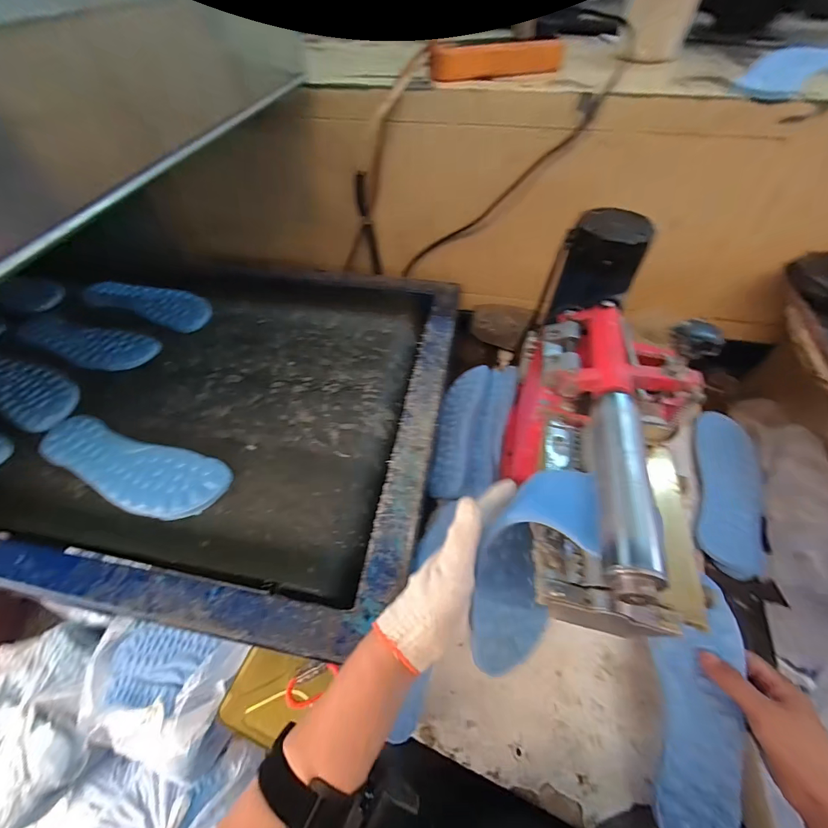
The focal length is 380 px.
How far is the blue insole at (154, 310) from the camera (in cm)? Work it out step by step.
Endpoints: (90, 285), (209, 321)
True size: about 22.3 cm
Size in the image = sqrt((209 - 90)^2 + (321 - 285)^2) = 124 px
Distance = focal length * true size / size in the image = 380 * 22.3 / 124 = 68.3 cm
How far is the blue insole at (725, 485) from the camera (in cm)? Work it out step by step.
Endpoints: (725, 415), (732, 577)
True size: about 23.3 cm
Size in the image = sqrt((732 - 725)^2 + (577 - 415)^2) = 162 px
Distance = focal length * true size / size in the image = 380 * 23.3 / 162 = 54.7 cm
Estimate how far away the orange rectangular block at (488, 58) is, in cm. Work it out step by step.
Endpoints: (428, 62), (563, 57)
True size: about 18.1 cm
Size in the image = sqrt((563 - 428)^2 + (62 - 57)^2) = 135 px
Distance = focal length * true size / size in the image = 380 * 18.1 / 135 = 50.9 cm
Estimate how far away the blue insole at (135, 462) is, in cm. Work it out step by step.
Endpoints: (40, 441), (217, 501)
True size: about 23.1 cm
Size in the image = sqrt((217 - 40)^2 + (501 - 441)^2) = 187 px
Distance = focal length * true size / size in the image = 380 * 23.1 / 187 = 46.9 cm
